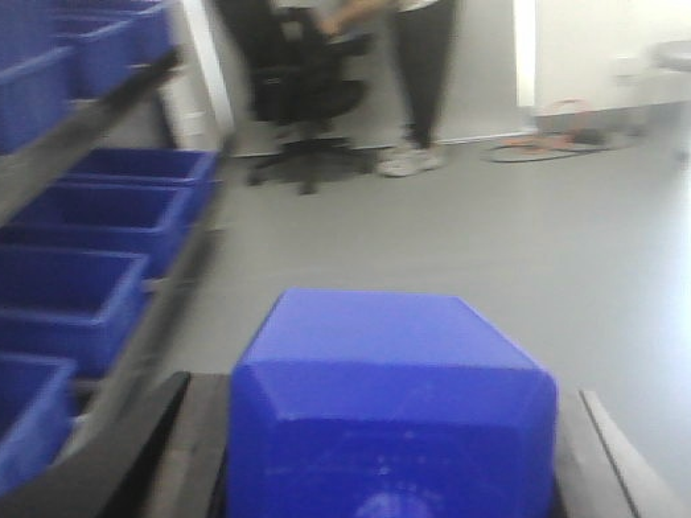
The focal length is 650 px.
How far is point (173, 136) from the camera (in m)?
2.661
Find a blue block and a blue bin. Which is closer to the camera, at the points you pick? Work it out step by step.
Blue block: at (391, 432), depth: about 8.0 cm
Blue bin: at (16, 397), depth: about 142.7 cm
Compare the depths: 8.0 < 142.7
Answer: blue block
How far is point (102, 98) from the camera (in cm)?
181.2
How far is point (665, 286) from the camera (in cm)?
199.9
